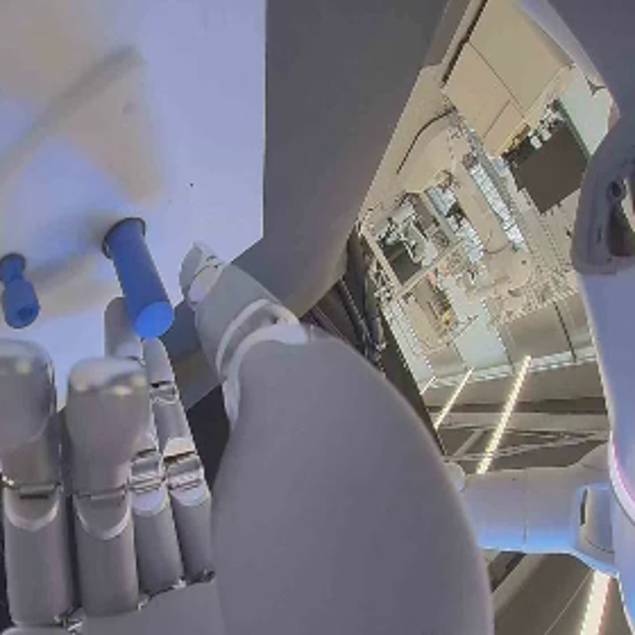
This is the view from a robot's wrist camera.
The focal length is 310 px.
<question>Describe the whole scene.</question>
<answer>A robot hand with jointed fingers reaches toward a pale surface that has cylindrical pieces sticking out of it. On the right, past a dark edge, there is a cluttered indoor workspace with equipment and long strip lights. Parts of a pale robot body or arm show along the right side.</answer>
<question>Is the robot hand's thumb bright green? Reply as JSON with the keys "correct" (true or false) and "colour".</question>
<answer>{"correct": false, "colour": "grey"}</answer>
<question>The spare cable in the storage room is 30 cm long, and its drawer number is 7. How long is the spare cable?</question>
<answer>The spare cable is 30 cm long.</answer>
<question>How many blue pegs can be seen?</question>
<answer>Two blue pegs</answer>
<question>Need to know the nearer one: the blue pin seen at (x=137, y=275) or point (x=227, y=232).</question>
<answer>The blue pin seen at (x=137, y=275).</answer>
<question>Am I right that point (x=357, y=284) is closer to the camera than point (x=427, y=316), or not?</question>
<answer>Yep.</answer>
